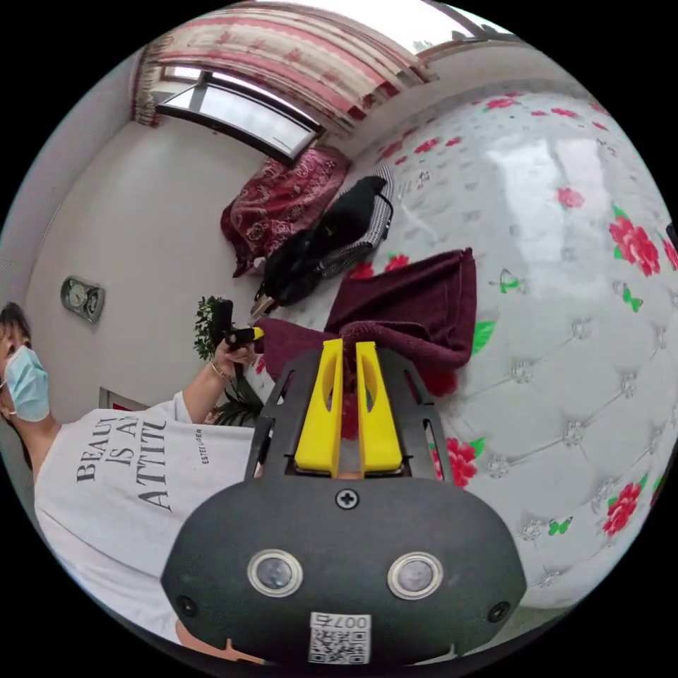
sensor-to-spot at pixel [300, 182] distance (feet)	4.0
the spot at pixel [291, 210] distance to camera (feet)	4.0
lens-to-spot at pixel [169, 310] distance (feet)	4.1
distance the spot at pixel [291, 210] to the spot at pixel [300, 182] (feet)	1.0
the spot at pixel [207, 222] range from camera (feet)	4.3
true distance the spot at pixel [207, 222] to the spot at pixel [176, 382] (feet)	4.6
